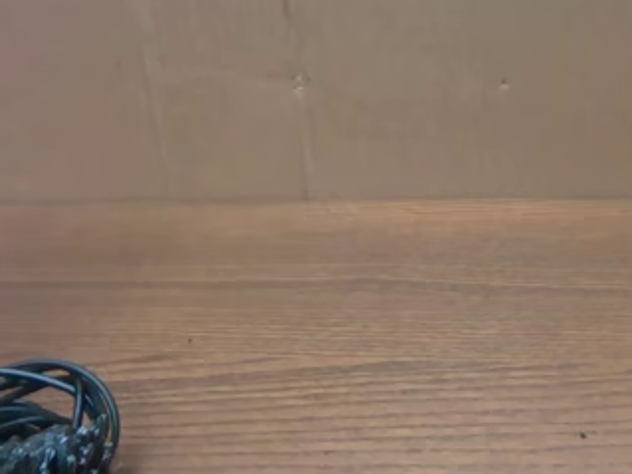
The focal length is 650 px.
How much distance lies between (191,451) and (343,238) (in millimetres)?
252

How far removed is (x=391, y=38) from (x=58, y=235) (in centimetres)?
36.2

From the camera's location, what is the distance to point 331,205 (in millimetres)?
642

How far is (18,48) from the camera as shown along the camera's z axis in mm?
666

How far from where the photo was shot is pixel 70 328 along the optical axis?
19.47 inches

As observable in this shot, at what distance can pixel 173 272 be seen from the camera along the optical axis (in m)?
0.555

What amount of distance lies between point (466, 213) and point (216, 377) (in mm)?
288

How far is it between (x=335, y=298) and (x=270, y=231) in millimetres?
141

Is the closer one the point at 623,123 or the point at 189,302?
the point at 189,302

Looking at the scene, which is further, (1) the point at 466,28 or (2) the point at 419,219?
(2) the point at 419,219

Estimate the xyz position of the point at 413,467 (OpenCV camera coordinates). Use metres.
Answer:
(0.050, 0.118, 0.328)

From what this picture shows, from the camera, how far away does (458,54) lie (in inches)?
22.20

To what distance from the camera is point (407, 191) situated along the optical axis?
2.081 feet

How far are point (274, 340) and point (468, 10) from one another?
327mm

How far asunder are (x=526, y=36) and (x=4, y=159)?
54.5 centimetres

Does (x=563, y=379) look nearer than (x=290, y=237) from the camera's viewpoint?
Yes

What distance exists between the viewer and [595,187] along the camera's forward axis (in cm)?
58.6

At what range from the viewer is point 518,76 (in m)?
0.559

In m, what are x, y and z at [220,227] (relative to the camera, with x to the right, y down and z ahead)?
(-0.086, -0.010, 0.627)

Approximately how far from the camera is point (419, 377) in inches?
15.33

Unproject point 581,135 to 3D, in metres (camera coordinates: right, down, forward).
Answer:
(0.247, -0.095, 0.568)

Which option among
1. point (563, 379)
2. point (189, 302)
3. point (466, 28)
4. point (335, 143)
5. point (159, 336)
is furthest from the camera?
point (335, 143)

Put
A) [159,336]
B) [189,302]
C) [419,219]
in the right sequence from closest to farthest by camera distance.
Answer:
[159,336], [189,302], [419,219]
